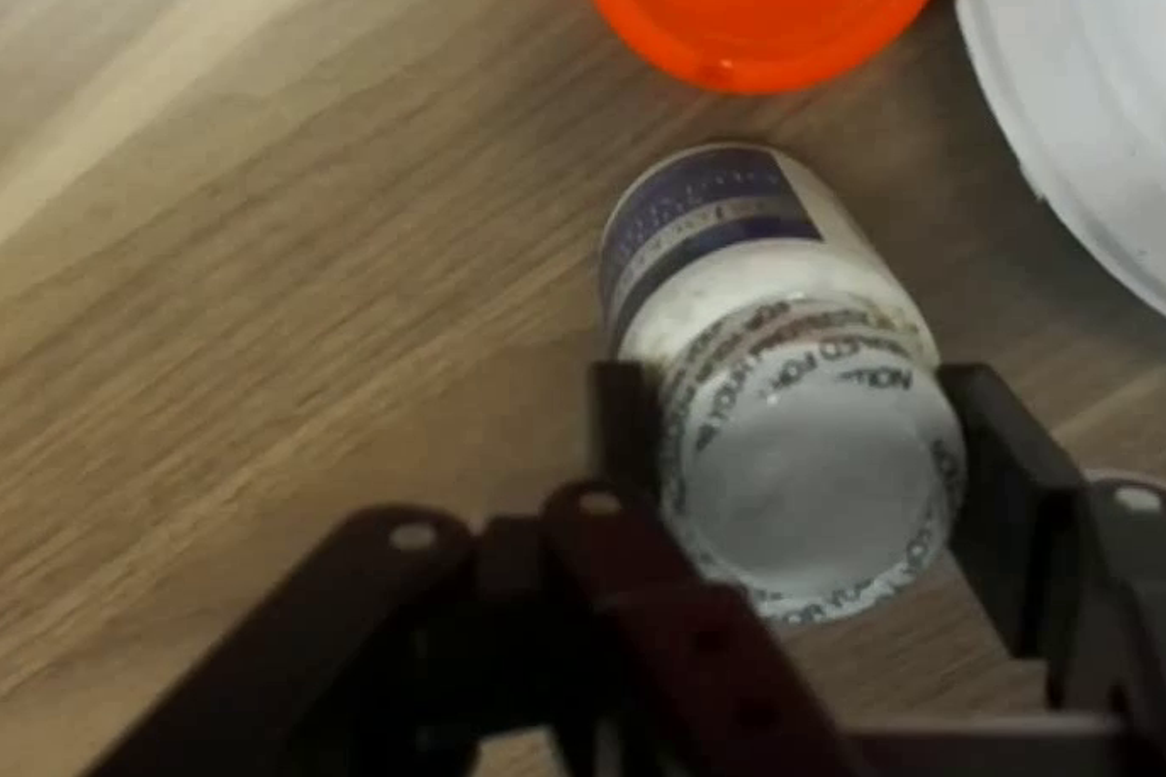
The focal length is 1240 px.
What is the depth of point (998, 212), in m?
0.228
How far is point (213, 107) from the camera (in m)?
0.227
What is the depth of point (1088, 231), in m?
0.209
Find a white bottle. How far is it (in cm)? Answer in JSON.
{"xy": [810, 496], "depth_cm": 15.2}
